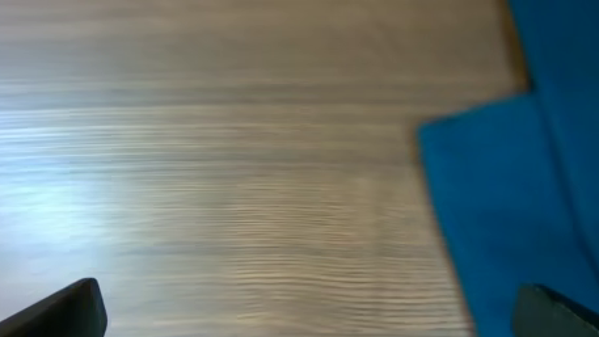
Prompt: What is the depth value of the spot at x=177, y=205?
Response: about 11.3 inches

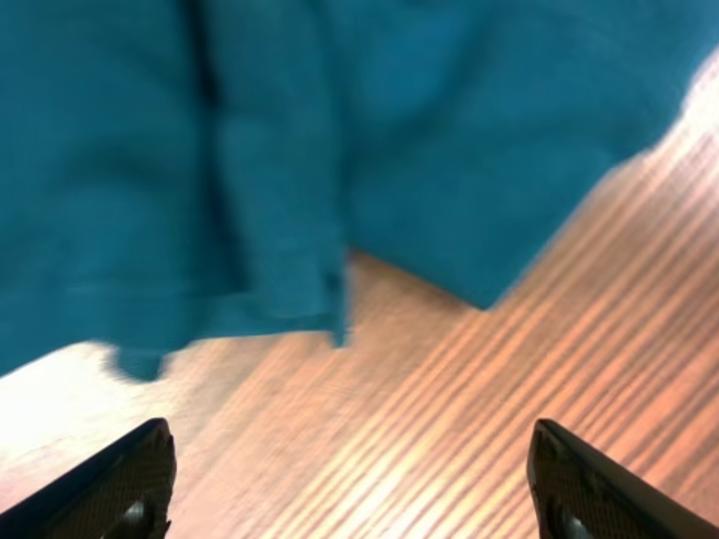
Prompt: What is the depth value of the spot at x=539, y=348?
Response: about 7.8 inches

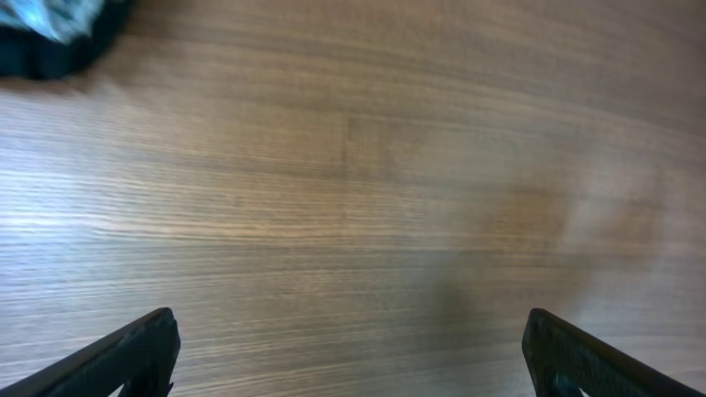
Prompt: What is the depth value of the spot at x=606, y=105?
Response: about 15.2 inches

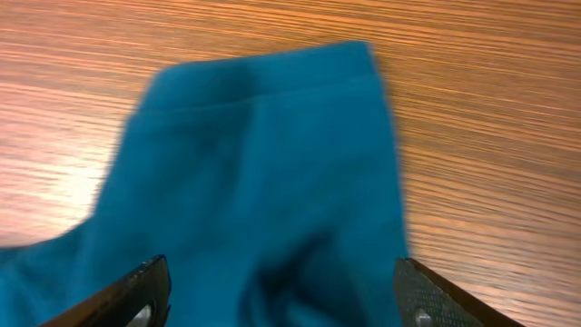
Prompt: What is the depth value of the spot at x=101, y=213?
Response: about 5.8 inches

